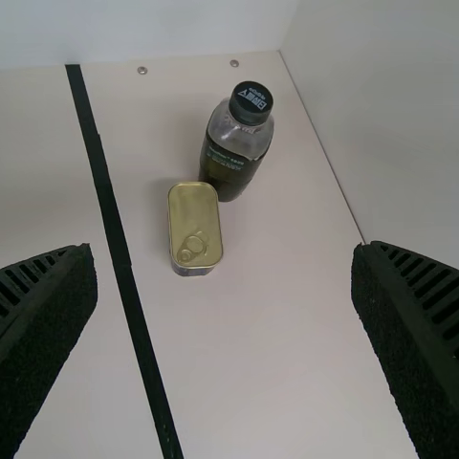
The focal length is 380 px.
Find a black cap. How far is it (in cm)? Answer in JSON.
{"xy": [251, 102], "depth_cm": 34.5}
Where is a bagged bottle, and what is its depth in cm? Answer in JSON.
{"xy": [241, 124], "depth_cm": 35.6}
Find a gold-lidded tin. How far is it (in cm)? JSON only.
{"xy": [196, 244], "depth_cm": 40.7}
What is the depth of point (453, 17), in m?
0.34
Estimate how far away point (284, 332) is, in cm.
44.1
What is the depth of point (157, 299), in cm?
41.8
